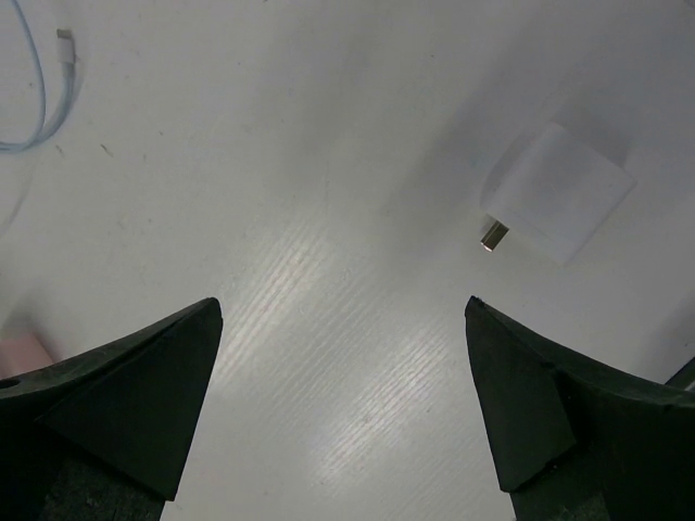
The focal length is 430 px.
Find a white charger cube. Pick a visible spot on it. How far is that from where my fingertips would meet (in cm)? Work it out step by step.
Where the fingertips would meet: at (341, 311), depth ≈ 14.9 cm
White charger cube: at (560, 189), depth ≈ 22.0 cm
Ahead = object depth − fingertip depth = 22.0 − 14.9 = 7.1 cm
Right of the fingertips ≈ 11.1 cm
Down from the fingertips ≈ -5.4 cm
Straight-line distance = √(ahead² + right² + down²) = √(7.1² + 11.1² + (-5.4)²) = 14.2 cm
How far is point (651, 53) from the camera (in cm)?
22.7
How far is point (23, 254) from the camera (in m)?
0.31
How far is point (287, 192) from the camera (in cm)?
27.1
